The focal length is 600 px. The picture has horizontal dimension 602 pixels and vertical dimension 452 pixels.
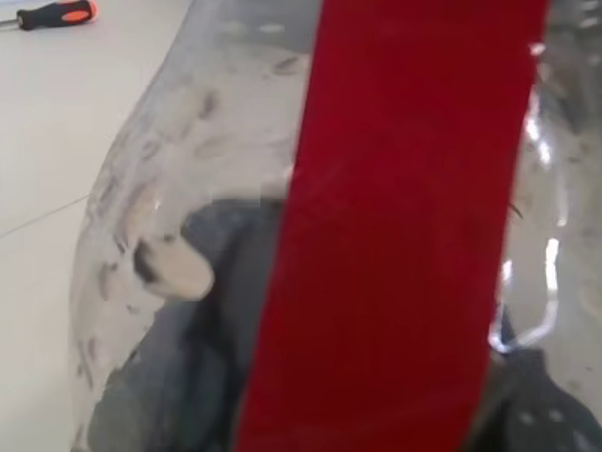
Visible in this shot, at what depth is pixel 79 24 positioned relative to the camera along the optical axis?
24.44 inches

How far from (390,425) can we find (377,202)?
0.025 m

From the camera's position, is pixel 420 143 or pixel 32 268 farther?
pixel 32 268

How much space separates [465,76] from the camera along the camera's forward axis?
75 mm

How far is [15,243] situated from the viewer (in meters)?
0.294

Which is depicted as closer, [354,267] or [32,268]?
[354,267]

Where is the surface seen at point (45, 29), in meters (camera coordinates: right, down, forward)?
(-0.260, -0.201, 0.597)

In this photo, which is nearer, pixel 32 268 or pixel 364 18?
pixel 364 18

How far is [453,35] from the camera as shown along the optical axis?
0.075 meters

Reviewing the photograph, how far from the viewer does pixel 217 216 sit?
0.336 ft

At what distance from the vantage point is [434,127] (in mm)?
74

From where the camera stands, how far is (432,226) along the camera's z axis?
69 millimetres

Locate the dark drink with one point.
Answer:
(178, 386)

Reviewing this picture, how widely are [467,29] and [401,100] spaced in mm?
12

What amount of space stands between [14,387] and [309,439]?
193mm

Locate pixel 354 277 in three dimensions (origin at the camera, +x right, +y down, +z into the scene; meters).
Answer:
(0.006, 0.006, 0.069)

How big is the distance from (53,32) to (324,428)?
24.46 inches

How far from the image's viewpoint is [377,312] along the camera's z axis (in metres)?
0.067
